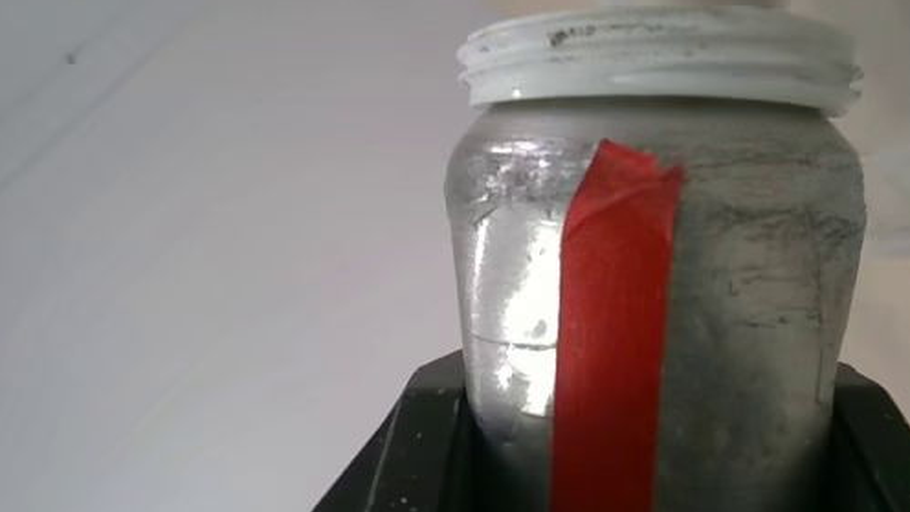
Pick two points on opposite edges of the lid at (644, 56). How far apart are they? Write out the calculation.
Actual span ≈ 3.8 cm
Edges: (459, 52), (852, 61)
Span in pixels = √((852 - 459)² + (61 - 52)²) = 393 px
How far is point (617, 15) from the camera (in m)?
0.063
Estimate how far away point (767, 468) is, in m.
0.068
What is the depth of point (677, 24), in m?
0.062
